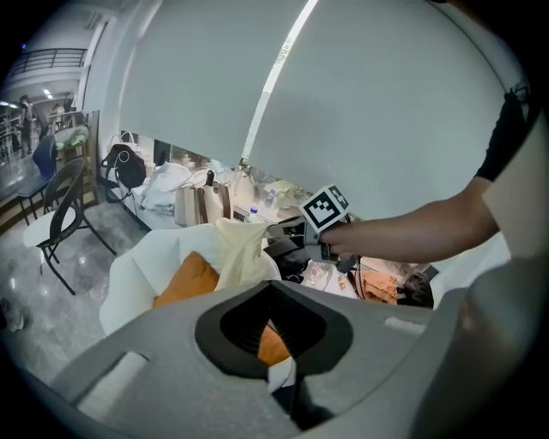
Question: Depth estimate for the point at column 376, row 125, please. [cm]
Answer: Around 39.9 cm

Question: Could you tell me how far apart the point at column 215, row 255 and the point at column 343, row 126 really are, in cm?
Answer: Around 74.5 cm

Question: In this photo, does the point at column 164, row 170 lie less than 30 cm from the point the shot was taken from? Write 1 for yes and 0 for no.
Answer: 0

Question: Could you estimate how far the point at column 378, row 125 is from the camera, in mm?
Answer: Around 395 mm

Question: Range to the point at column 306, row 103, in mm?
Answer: Around 442 mm

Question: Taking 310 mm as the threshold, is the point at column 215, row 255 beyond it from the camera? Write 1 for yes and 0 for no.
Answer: 1

